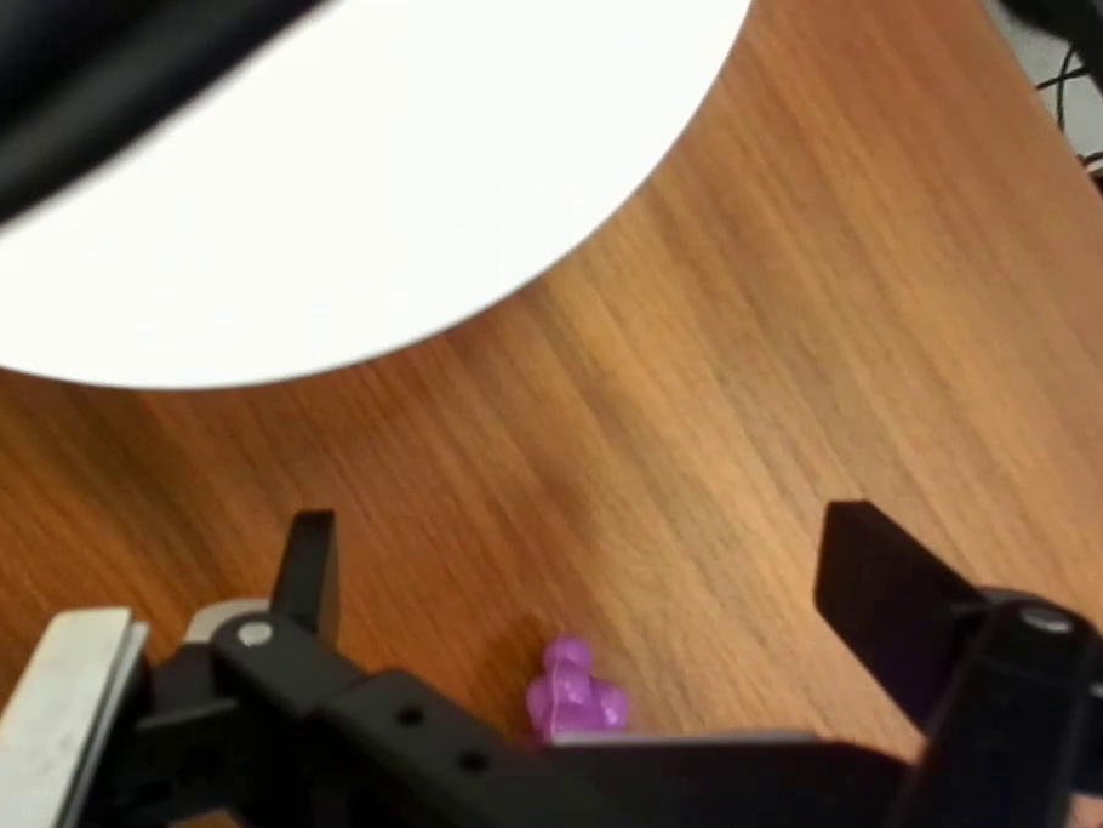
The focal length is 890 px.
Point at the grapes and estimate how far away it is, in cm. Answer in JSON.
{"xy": [570, 694], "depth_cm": 20.0}
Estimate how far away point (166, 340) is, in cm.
14.8
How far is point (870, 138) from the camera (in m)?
0.232
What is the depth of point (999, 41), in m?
0.237
